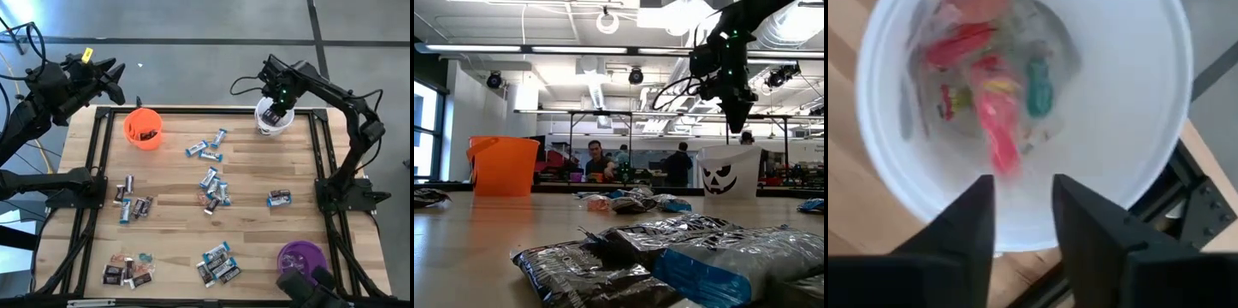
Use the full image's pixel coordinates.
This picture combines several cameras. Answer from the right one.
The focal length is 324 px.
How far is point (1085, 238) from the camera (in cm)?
7.6
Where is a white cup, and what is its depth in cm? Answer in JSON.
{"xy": [1140, 103], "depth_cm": 16.1}
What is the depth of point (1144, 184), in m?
0.160
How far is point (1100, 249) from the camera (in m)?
0.068
